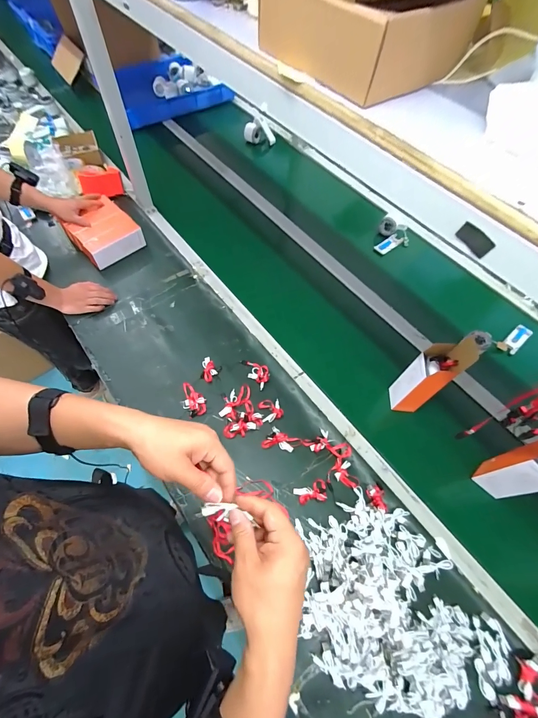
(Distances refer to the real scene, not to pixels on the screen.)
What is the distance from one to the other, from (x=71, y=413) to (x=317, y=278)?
3.108 ft

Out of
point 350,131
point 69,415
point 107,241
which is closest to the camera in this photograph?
point 69,415

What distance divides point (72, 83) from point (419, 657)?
2.478 m

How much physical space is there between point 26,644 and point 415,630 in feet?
2.028

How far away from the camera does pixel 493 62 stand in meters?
0.460

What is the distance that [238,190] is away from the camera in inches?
51.94

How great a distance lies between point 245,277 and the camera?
1.338 metres

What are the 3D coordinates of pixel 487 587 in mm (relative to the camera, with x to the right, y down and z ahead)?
(433, 460, 597)

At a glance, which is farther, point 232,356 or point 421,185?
point 232,356

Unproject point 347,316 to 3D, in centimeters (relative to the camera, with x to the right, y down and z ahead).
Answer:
(25.5, -12.6, 109.2)

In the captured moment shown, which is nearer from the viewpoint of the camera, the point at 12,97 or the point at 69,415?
the point at 69,415

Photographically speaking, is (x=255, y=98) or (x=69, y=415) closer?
(x=69, y=415)

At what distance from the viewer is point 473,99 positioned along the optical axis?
1.524 ft

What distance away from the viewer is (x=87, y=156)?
4.253 feet

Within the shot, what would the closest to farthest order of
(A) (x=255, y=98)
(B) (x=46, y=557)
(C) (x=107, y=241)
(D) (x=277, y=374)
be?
(B) (x=46, y=557) < (A) (x=255, y=98) < (D) (x=277, y=374) < (C) (x=107, y=241)

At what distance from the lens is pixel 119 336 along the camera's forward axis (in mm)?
898

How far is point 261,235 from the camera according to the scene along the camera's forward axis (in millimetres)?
1259

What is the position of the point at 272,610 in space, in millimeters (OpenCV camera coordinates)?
(2, 223, 252)

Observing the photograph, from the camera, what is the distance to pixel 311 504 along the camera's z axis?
0.671 m

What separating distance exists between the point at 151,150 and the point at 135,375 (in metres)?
1.219

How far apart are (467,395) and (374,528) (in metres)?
0.423

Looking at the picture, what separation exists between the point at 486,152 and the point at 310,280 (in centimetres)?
77.5

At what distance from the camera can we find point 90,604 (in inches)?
8.96
